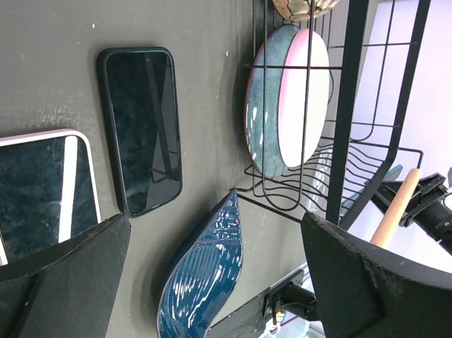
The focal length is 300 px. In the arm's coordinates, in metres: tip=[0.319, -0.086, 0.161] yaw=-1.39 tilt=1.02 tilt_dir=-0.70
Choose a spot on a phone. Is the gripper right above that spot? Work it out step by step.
Phone: pixel (35, 180)
Spot straight below the gripper: (81, 176)
Offset right in the picture ≈ -0.033 m
Offset up in the picture ≈ 0.004 m
Picture right, in the arm's axes = (cos(yaw), sin(yaw)) = (cos(-1.39), sin(-1.39)) = (0.180, -0.984)
Picture up, in the arm's axes = (-sin(yaw), cos(yaw)) = (0.984, 0.180)
Move = offset right * picture right + offset up * picture up = -0.033 * (0.180, -0.984) + 0.004 * (0.984, 0.180) = (-0.002, 0.033) m
Target = tip + move = (0.319, -0.086) + (-0.002, 0.033) = (0.317, -0.053) m
Length of the move = sqrt((-0.002)^2 + 0.033^2) = 0.033 m
Lined up (within 0.02 m)? 0.033 >= 0.02, so no
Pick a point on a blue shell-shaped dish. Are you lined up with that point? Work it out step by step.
Blue shell-shaped dish: pixel (204, 270)
Spot straight below the gripper: (81, 176)
Offset right in the picture ≈ 0.141 m
Offset up in the picture ≈ -0.157 m
Picture right, in the arm's axes = (cos(yaw), sin(yaw)) = (cos(-1.39), sin(-1.39)) = (0.180, -0.984)
Picture up, in the arm's axes = (-sin(yaw), cos(yaw)) = (0.984, 0.180)
Move = offset right * picture right + offset up * picture up = 0.141 * (0.180, -0.984) + (-0.157) * (0.984, 0.180) = (-0.129, -0.167) m
Target = tip + move = (0.319, -0.086) + (-0.129, -0.167) = (0.190, -0.253) m
Length of the move = sqrt((-0.129)^2 + (-0.167)^2) = 0.211 m
Lined up (within 0.02 m)? 0.211 >= 0.02, so no
